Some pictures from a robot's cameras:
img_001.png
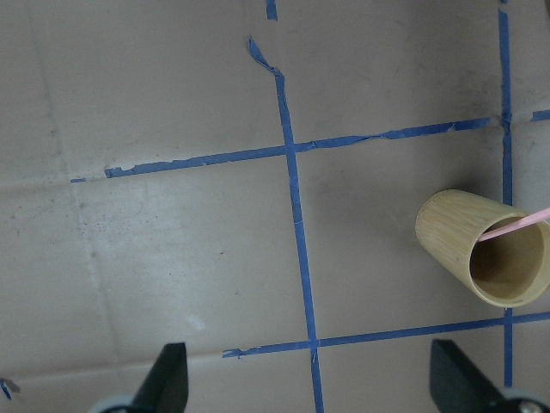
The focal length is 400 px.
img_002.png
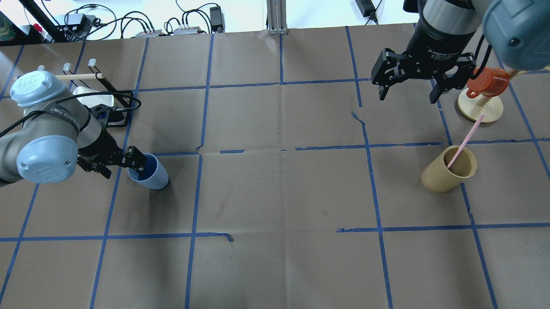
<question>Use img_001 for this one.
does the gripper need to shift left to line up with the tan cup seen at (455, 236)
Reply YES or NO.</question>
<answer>NO</answer>
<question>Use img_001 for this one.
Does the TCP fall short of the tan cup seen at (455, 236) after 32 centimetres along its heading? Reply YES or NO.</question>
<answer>NO</answer>
